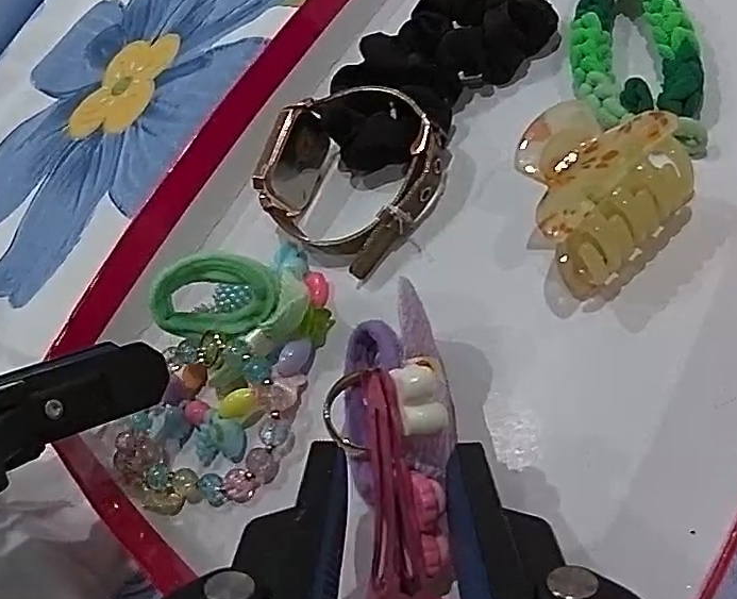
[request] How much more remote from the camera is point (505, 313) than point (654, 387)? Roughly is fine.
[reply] It's 0.03 m farther away.
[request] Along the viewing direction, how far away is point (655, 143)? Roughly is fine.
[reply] About 0.13 m.
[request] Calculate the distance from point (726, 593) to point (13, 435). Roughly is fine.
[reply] Around 0.15 m.
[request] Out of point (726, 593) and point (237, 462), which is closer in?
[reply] I'd say point (726, 593).
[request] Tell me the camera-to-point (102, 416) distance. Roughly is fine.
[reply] Depth: 0.16 m.
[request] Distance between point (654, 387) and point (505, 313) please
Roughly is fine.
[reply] The distance is about 0.04 m.
